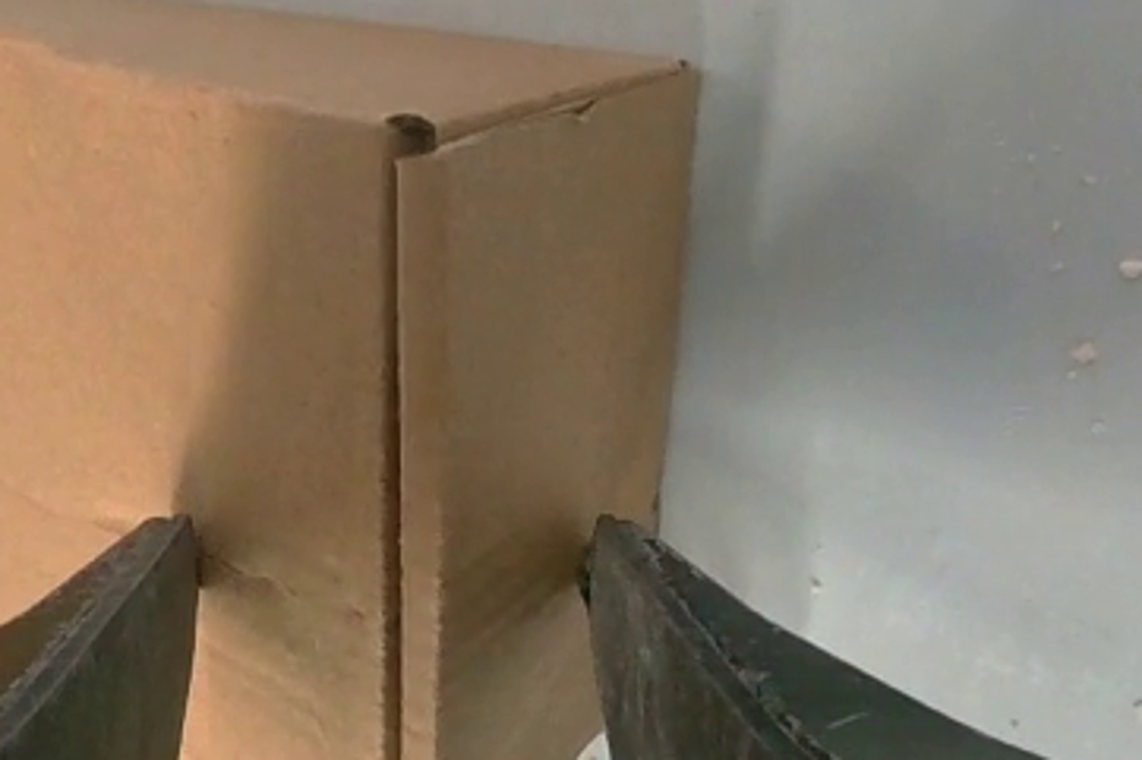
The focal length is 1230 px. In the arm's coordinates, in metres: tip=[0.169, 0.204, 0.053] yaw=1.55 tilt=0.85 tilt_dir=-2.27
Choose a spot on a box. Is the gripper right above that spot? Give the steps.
Box: pixel (58, 269)
Where the gripper would land: (384, 531)
Gap right in the picture ≈ -0.042 m
Gap up in the picture ≈ 0.029 m
Picture right, in the arm's axes = (cos(yaw), sin(yaw)) = (cos(1.55), sin(1.55)) = (0.021, 1.000)
Picture up, in the arm's axes = (-sin(yaw), cos(yaw)) = (-1.000, 0.021)
Move = gap right × picture right + gap up × picture up = -0.042 × (0.021, 1.000) + 0.029 × (-1.000, 0.021) = (-0.030, -0.041) m
Goal = tip + move = (0.169, 0.204) + (-0.030, -0.041) = (0.139, 0.163) m
Distance to move = √((-0.030)² + (-0.041)²) = 0.051 m
Lined up (within 0.02 m)? 0.051 ≥ 0.02, so no
